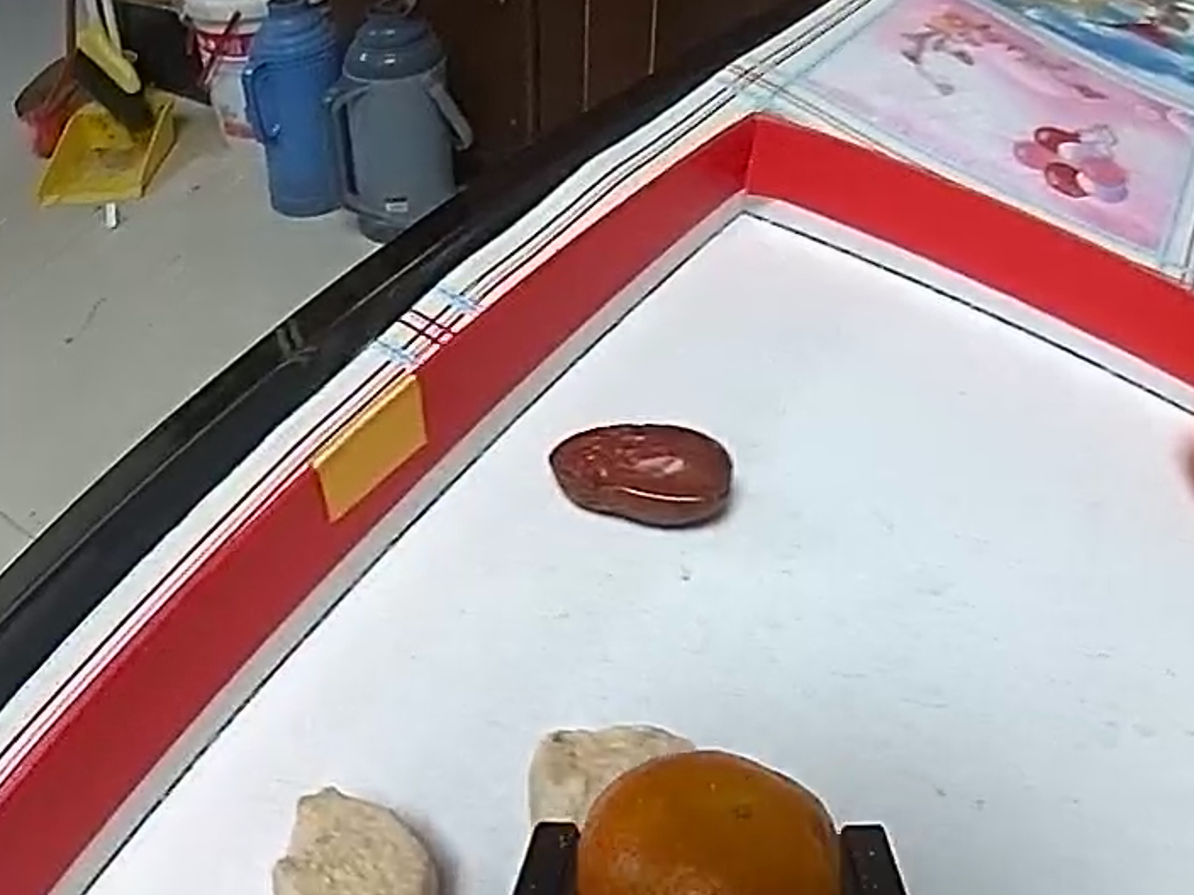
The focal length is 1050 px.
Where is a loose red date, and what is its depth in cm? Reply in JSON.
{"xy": [641, 472], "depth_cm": 16.9}
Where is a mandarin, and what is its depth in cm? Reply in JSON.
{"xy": [709, 894], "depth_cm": 9.6}
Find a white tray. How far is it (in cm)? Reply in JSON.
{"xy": [976, 389], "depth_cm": 20.7}
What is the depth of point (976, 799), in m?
0.15
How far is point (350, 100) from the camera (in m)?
1.25
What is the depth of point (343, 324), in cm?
20.5
